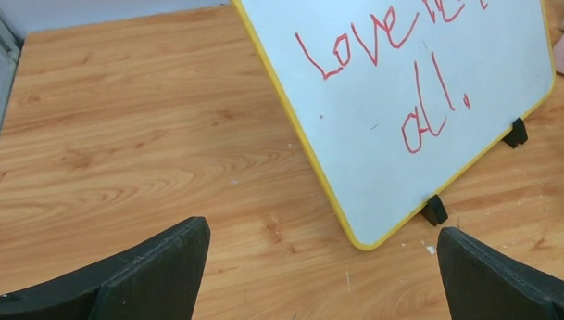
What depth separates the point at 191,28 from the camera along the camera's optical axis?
0.648 m

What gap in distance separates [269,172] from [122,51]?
1.048 feet

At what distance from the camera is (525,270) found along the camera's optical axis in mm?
92

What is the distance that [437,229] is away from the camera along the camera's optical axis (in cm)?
41.1

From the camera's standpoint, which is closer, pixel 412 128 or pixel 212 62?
pixel 412 128

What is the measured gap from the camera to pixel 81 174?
1.641 ft

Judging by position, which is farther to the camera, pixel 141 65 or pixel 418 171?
pixel 141 65

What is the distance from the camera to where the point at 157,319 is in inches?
4.24

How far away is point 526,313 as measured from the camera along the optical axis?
7.6 centimetres

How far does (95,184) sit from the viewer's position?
1.606 ft

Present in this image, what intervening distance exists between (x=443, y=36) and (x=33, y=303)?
39.4 cm

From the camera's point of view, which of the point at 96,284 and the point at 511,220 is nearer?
the point at 96,284

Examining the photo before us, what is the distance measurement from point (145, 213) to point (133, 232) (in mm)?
24

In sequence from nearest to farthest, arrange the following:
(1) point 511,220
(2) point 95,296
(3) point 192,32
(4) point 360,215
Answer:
(2) point 95,296 → (4) point 360,215 → (1) point 511,220 → (3) point 192,32

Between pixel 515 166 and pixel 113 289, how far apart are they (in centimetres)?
47.6

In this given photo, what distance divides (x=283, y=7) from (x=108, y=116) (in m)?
0.339

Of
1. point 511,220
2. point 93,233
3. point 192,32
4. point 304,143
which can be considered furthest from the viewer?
point 192,32

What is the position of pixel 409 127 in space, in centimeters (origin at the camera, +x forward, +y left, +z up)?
(37.6, -12.3, 3.1)

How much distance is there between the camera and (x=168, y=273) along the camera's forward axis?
4.49 inches

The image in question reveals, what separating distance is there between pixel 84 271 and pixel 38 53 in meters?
0.655

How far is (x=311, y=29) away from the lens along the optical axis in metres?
0.319

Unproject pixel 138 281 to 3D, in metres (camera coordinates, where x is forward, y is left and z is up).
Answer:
(0.097, 0.034, -0.029)

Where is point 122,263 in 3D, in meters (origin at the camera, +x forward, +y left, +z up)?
(0.100, 0.039, -0.025)
